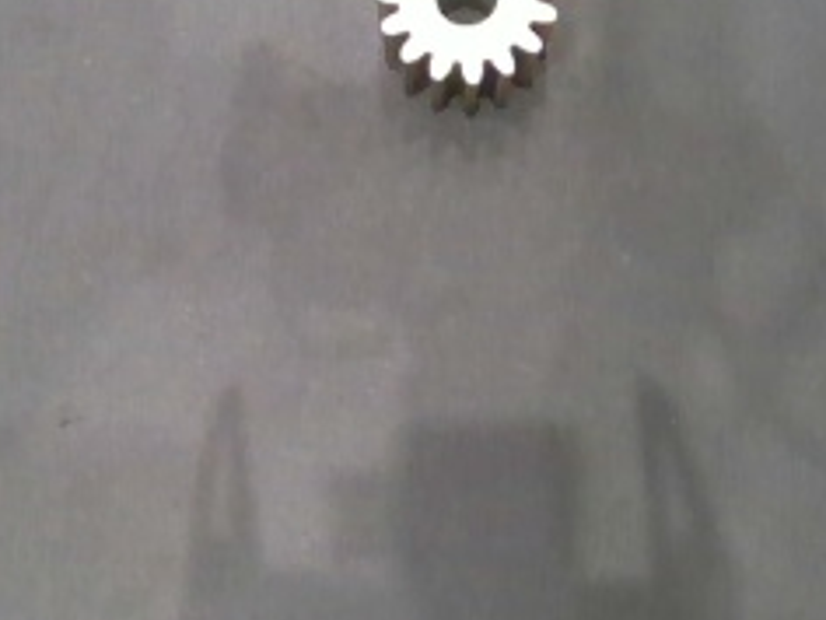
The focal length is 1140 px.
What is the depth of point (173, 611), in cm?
28.0
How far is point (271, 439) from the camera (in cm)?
28.2
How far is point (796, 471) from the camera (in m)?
0.270
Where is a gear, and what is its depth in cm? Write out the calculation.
Pixel: (467, 19)
Edges: (378, 1), (556, 17)
Apparent span = √((556 − 378)² + (17 − 1)²) = 179 px
Real span ≈ 4.1 cm
Depth = focal length × real span / apparent span = 1140 × 4.1 / 179 = 26.1 cm
